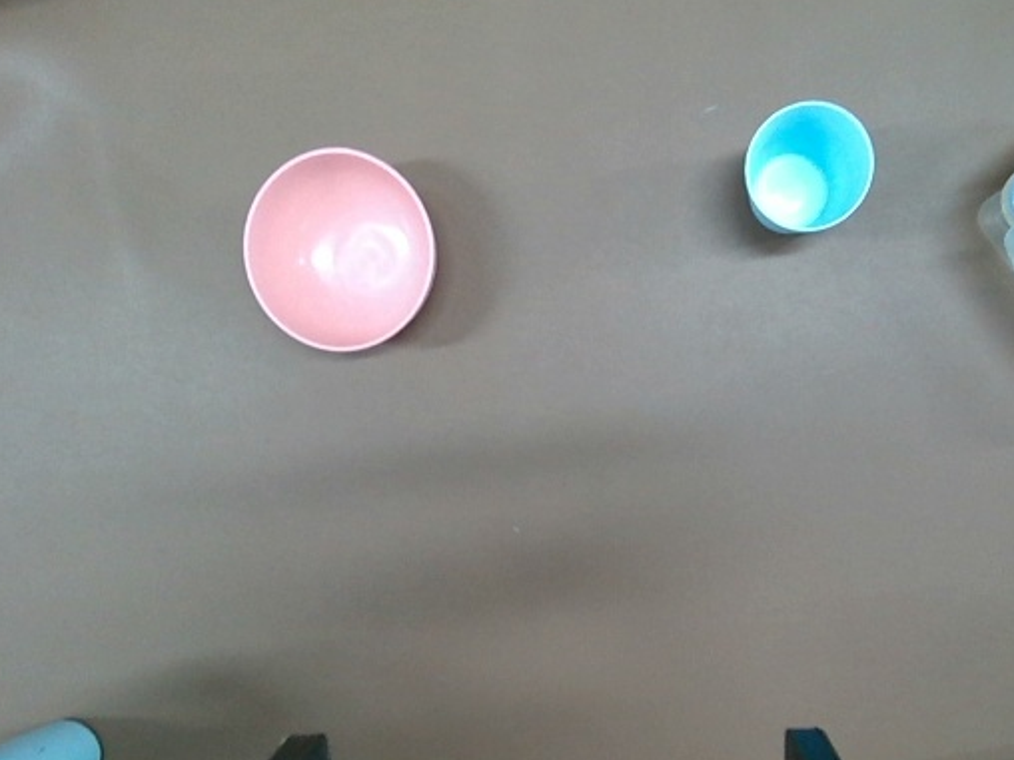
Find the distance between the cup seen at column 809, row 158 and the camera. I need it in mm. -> 528mm
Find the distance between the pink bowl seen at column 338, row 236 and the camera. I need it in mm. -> 562mm
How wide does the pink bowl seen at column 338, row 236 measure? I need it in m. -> 0.133m
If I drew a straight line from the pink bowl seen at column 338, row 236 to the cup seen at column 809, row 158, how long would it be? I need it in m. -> 0.340m
